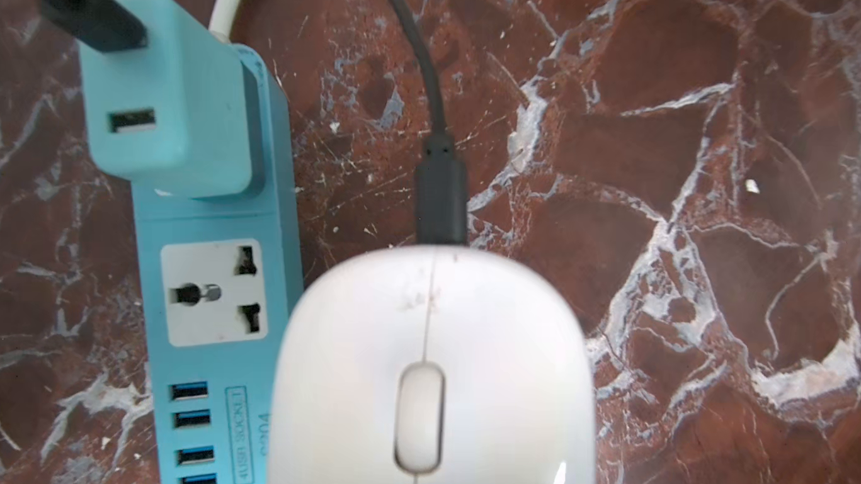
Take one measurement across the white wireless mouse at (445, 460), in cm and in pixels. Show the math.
Real size ≈ 5.4 cm
Endpoints: (269, 460), (594, 460)
Apparent size = 594 - 269 = 325 px
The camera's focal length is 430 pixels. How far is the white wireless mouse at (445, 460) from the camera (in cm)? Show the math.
Distance from the camera = focal length · real size / apparent size = 430 · 5.4 / 325 = 7.1 cm
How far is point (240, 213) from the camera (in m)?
0.152
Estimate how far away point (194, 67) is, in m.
0.111
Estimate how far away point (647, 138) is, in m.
0.200
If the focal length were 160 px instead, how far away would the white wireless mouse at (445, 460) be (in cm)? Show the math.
Distance from the camera = focal length · real size / apparent size = 160 · 5.4 / 325 = 2.7 cm
